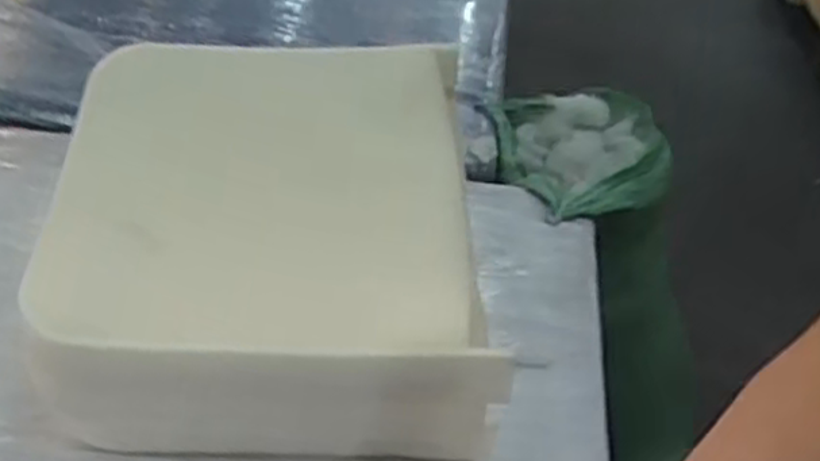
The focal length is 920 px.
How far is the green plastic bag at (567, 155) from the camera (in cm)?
122.4
